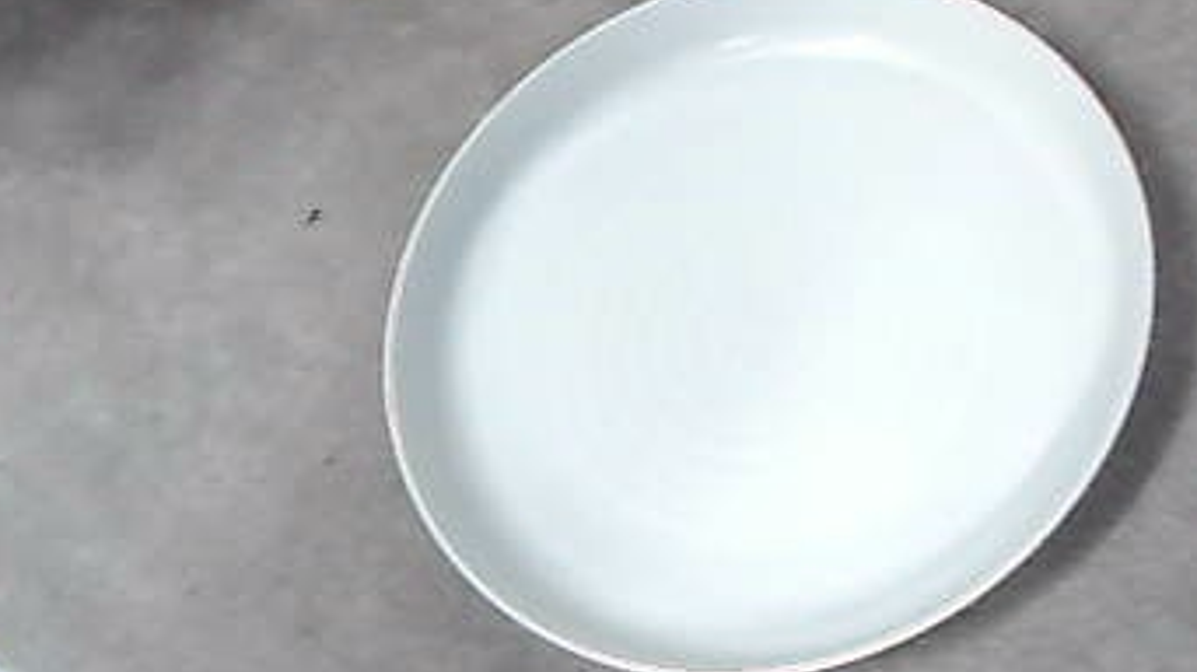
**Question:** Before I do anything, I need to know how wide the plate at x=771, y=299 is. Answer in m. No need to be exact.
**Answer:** 0.18

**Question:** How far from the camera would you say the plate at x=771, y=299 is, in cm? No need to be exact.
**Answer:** 39

